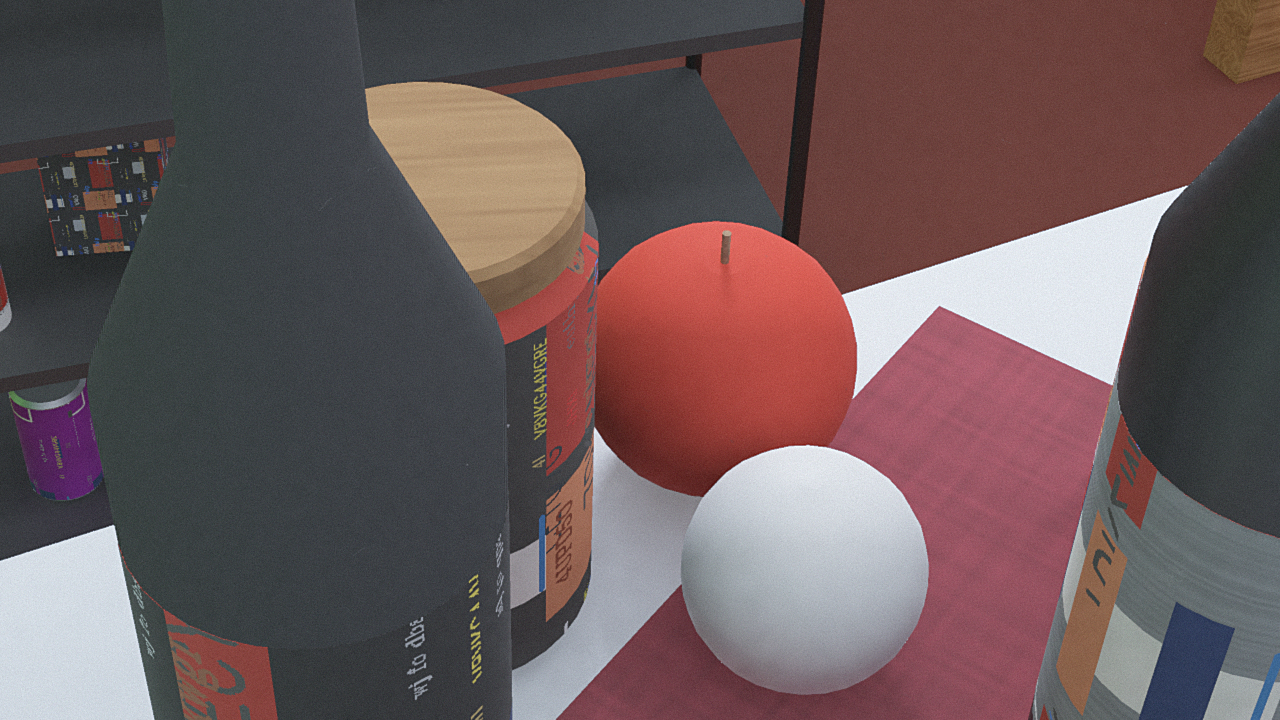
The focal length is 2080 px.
Input: How wide is the ball at column 804, row 570 from the gripper's point of view? (Unit: centimetres) Reply in plain English.
Output: 6.4 centimetres
Input: Estimate depth: the ball at column 804, row 570. (Unit: centimetres) Reply in plain English.
Output: That's 52.0 centimetres.
